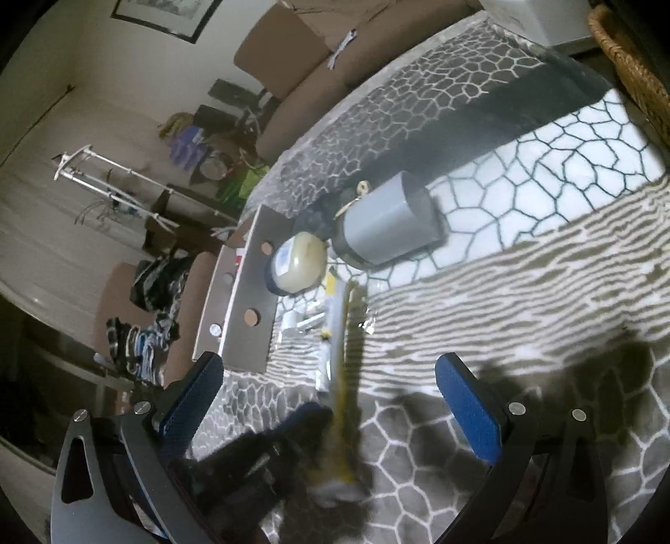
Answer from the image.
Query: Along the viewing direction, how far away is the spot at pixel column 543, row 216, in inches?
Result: Looks like 5.0 inches.
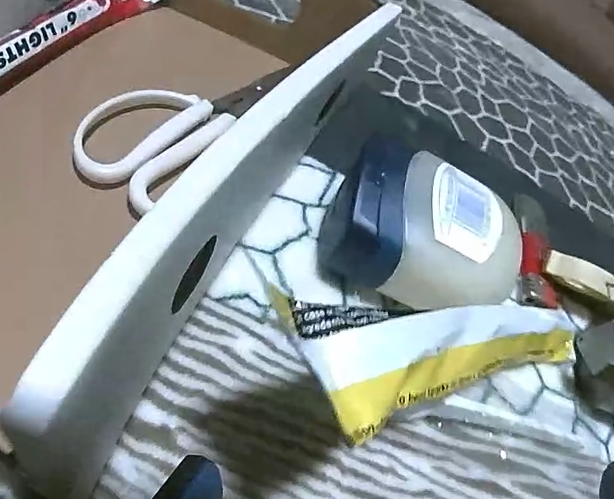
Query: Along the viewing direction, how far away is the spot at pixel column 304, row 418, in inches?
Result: Looks like 6.0 inches.
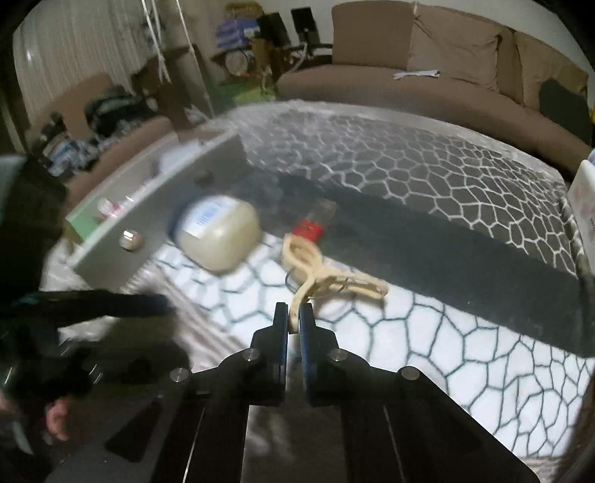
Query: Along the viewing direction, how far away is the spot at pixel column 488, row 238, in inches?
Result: Looks like 6.8 inches.
